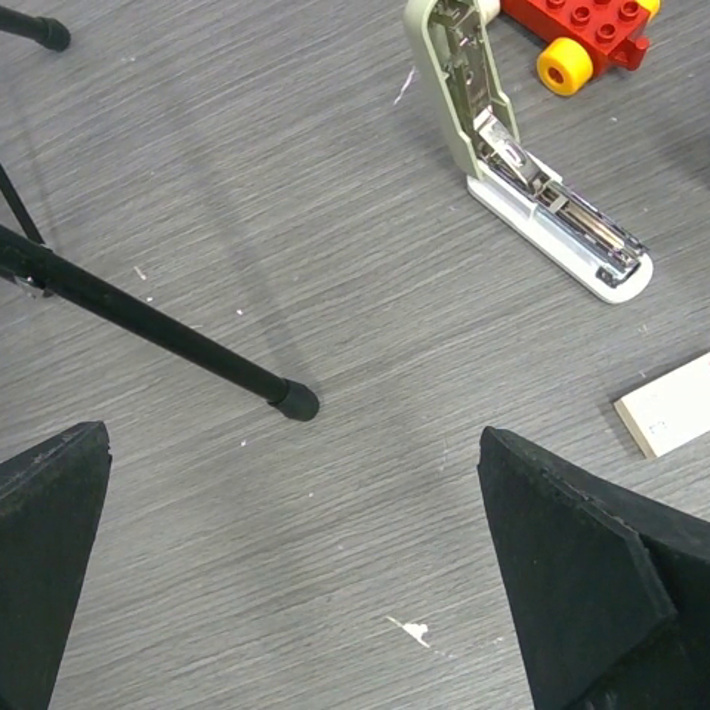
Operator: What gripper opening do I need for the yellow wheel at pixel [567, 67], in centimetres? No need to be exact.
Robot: roughly 3 cm
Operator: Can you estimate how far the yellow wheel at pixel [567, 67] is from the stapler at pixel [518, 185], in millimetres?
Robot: roughly 70 mm
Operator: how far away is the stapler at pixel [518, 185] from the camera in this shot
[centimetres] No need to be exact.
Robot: roughly 31 cm
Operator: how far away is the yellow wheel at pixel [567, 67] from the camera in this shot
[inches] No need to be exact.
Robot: roughly 13 in
